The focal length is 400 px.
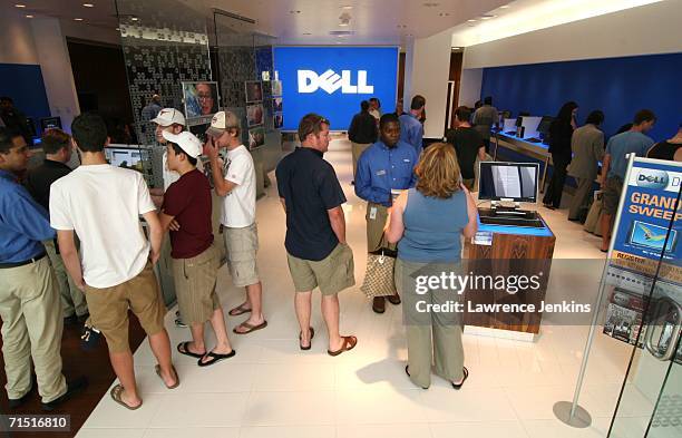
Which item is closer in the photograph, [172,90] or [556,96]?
[172,90]

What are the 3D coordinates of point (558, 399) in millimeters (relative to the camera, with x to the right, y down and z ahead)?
(1386, 1148, 2570)

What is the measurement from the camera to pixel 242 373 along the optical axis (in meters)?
2.78

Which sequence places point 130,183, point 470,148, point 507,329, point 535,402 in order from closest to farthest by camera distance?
point 130,183
point 535,402
point 507,329
point 470,148

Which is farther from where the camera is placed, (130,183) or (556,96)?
(556,96)

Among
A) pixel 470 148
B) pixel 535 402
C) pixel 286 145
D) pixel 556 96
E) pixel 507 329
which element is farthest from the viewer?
pixel 286 145

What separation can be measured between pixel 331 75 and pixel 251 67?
4.12 meters

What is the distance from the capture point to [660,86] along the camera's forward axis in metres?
5.63

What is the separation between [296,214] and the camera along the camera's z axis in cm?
265

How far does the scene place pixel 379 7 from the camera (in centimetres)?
490

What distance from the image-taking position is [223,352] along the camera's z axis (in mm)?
2928

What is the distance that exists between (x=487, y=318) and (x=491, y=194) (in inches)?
38.3

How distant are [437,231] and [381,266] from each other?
100 cm

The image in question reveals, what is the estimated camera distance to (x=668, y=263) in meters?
1.92

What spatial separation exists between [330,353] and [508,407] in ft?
4.02

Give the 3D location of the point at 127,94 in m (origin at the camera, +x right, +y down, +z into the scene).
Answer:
(-6.16, -3.60, 11.66)

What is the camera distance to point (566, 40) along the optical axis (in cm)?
698

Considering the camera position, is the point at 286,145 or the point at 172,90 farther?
the point at 286,145

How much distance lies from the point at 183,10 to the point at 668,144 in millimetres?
4879

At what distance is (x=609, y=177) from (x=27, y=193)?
18.0ft

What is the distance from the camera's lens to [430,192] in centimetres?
226

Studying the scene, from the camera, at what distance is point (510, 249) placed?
2883 mm

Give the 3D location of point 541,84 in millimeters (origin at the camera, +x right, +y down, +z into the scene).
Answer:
(4409, -2972, 8906)
